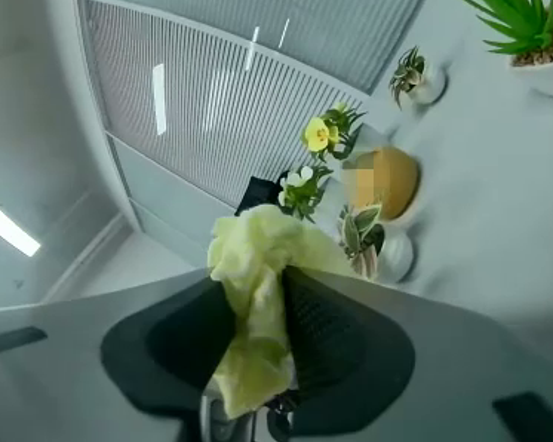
How far does the yellow cloth at (258,285) lie from the point of view of this shot? Answer in a sentence.
The estimated depth of the yellow cloth at (258,285) from the camera is 4.3 inches.
Say the depth of pixel (255,359). Answer in a sentence.
Pixel (255,359) sits 4.4 inches from the camera.
What distance is pixel (143,278) from the camera at? Answer in a sentence.
Judging by eye, pixel (143,278) is 130.1 inches from the camera.
how far away is pixel (279,172) from the camera in this shot
Answer in a sentence.
Pixel (279,172) has a depth from the camera of 45.4 inches.
How far apart, point to point, are the yellow cloth at (258,285) and pixel (312,144)? Answer in a sentence.
In the real scene, the yellow cloth at (258,285) and pixel (312,144) are separated by 12.3 inches, point to point.
Please tell me whether pixel (236,251) or pixel (116,37) is farther from the camera. Answer in a sentence.
Seen from the camera, of pixel (236,251) and pixel (116,37) the further one is pixel (116,37).
